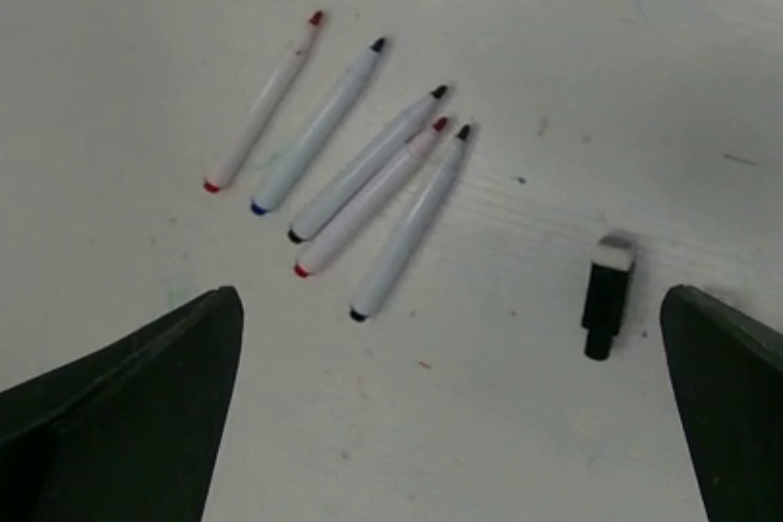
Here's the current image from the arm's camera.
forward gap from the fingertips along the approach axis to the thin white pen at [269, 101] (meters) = 0.124
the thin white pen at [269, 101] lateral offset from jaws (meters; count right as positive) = -0.071
